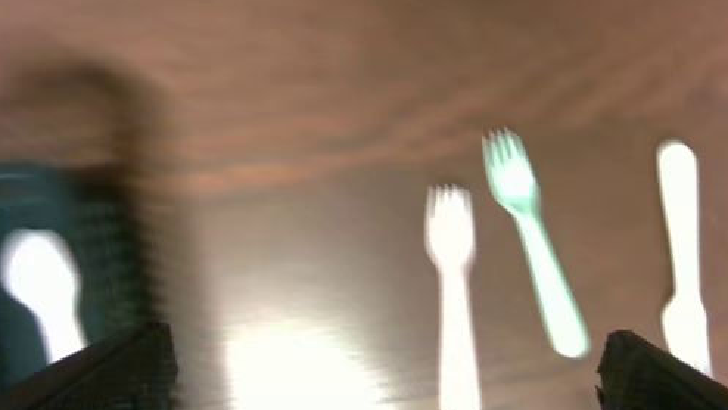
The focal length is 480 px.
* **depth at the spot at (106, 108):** 317 mm
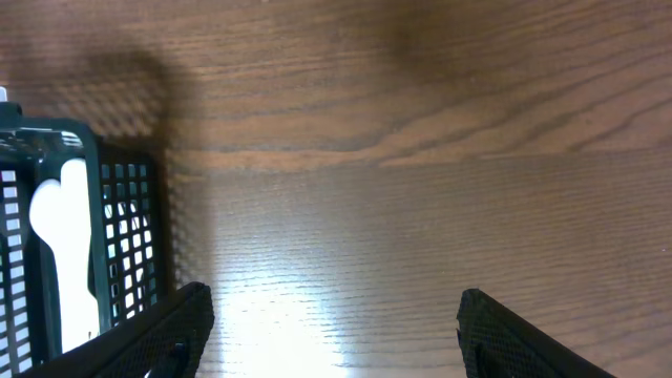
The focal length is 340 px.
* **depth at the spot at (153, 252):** 258 mm
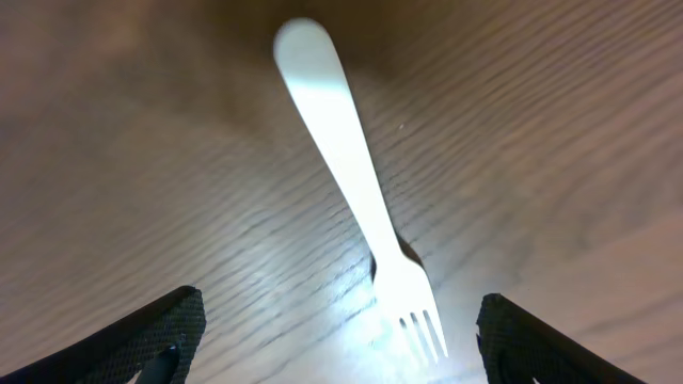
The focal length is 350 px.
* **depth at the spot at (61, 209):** 147 mm
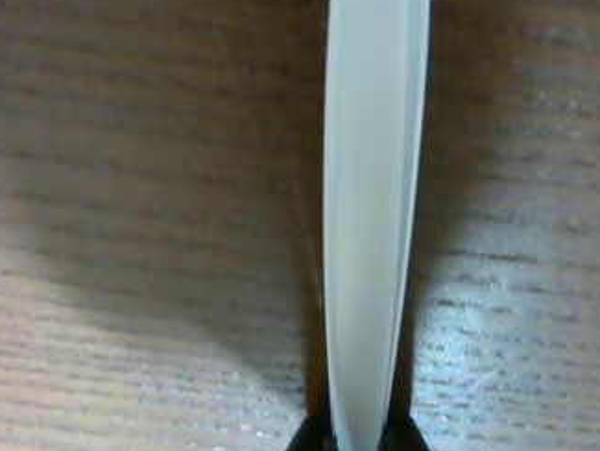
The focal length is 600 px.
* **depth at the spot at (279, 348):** 86 mm
